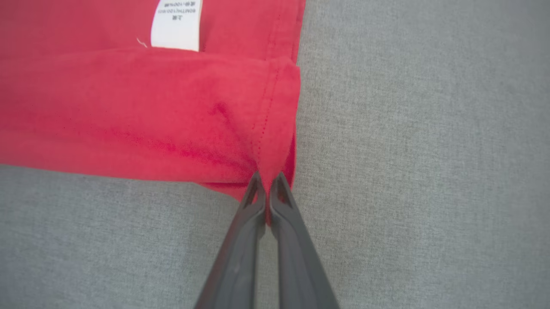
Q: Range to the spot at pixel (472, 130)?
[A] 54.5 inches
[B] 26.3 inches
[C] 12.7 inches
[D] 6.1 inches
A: [D] 6.1 inches
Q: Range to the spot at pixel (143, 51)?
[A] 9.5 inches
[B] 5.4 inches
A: [B] 5.4 inches
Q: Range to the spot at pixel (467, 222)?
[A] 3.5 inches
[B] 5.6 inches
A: [B] 5.6 inches
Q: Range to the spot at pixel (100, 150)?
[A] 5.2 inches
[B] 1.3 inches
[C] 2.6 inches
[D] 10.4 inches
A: [A] 5.2 inches
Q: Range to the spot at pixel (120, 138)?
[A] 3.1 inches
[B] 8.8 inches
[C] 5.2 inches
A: [C] 5.2 inches
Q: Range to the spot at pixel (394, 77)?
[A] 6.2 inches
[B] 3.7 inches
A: [A] 6.2 inches
